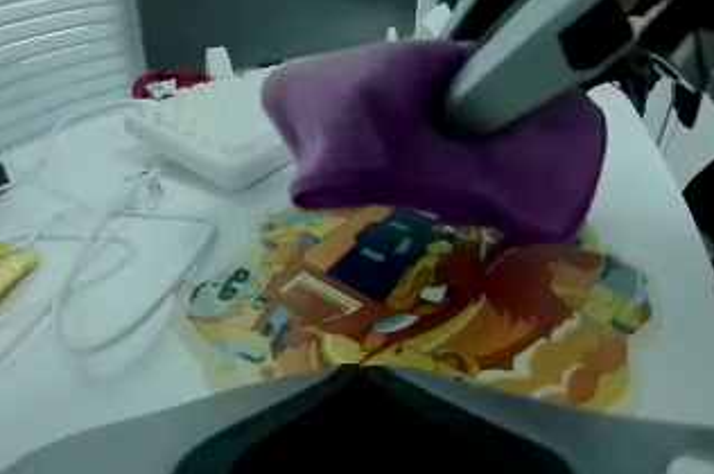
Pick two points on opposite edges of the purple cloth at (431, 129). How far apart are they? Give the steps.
Physical size ≈ 6.6 cm
Edge pixels: (417, 210), (448, 41)
Size in the image = sqrt((448 - 417)^2 + (210 - 41)^2) = 172 px
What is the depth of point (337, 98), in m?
0.10
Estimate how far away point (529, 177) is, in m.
0.13
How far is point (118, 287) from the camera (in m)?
0.14
